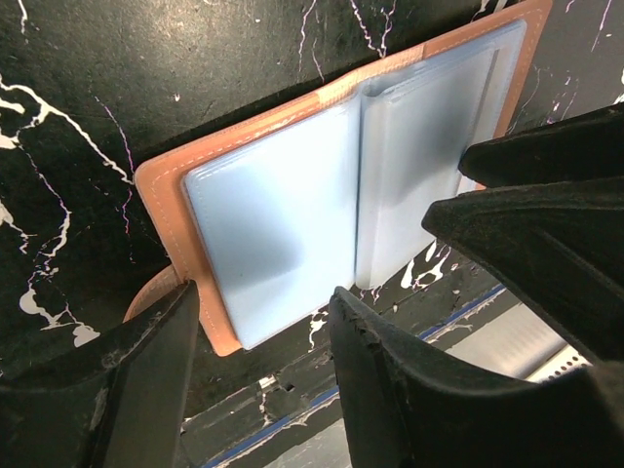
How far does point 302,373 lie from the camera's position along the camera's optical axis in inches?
9.96

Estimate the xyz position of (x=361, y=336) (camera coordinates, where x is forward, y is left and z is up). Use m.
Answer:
(0.096, -0.011, -0.023)

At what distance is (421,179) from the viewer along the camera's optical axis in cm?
17.7

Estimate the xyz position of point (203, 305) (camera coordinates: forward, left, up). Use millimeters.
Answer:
(152, 40, -26)

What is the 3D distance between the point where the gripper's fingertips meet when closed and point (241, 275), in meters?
0.008

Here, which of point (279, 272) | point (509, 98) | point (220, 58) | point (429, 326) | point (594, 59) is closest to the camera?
point (220, 58)

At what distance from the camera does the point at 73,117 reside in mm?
93

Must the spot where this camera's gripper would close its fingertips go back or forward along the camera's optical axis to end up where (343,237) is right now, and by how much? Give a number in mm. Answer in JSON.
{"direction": "forward", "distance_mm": 24}

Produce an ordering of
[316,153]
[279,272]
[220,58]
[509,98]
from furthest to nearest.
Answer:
1. [509,98]
2. [279,272]
3. [316,153]
4. [220,58]

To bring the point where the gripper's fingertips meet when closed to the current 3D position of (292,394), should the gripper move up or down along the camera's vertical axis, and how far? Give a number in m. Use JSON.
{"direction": "down", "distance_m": 0.081}

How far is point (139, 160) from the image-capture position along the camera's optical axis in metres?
0.109

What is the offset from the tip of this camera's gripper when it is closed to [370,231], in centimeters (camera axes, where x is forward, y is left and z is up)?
(3.0, -4.2, 2.0)

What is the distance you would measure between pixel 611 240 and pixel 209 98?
117 mm

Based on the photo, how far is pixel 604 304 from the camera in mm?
136

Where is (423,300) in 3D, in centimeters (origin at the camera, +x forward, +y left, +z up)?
(29.0, -7.4, -4.5)

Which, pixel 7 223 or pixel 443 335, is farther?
pixel 443 335

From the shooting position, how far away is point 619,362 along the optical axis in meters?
0.136

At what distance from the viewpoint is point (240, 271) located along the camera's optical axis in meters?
0.147

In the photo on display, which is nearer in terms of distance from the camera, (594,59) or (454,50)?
(454,50)

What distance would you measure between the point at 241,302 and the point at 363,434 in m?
0.078

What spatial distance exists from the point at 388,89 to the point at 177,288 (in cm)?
9.2

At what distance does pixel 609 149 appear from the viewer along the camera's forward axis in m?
0.155

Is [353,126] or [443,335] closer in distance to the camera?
[353,126]

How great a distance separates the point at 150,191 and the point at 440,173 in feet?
0.395

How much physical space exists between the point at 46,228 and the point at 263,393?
0.565 ft

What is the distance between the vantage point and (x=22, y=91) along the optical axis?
0.275 ft

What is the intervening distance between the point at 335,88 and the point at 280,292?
0.080 metres
